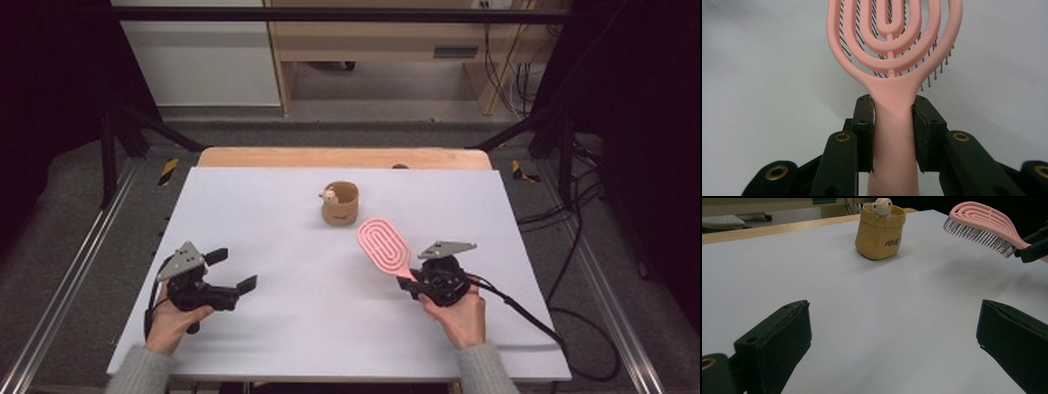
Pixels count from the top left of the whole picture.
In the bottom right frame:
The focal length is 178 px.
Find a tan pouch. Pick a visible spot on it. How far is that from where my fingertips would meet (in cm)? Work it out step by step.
Where the fingertips would meet: pixel (890, 307), depth ≈ 11.4 cm
Tan pouch: pixel (879, 232), depth ≈ 28.6 cm
Ahead = object depth - fingertip depth = 28.6 - 11.4 = 17.2 cm
Right of the fingertips ≈ -0.3 cm
Down from the fingertips ≈ -11.0 cm
Total distance = √(ahead² + right² + down²) = √(17.2² + (-0.3)² + (-11.0)²) = 20.4 cm
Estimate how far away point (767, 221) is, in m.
1.758
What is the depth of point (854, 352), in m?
0.180
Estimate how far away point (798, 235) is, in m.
0.356
